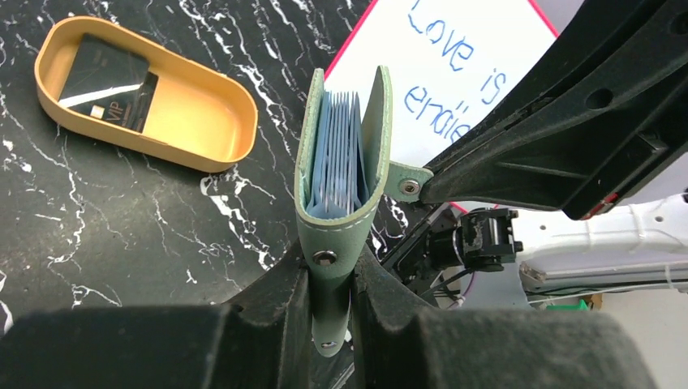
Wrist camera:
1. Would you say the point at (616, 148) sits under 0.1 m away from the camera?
no
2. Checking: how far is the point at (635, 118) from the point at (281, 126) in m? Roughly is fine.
0.38 m
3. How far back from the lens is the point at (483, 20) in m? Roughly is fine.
0.47 m
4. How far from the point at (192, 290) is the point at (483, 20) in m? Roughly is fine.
0.49 m
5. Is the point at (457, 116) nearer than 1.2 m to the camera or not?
yes
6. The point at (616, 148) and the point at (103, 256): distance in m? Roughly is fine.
0.37 m
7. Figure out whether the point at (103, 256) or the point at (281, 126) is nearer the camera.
the point at (103, 256)
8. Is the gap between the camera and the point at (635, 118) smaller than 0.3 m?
yes
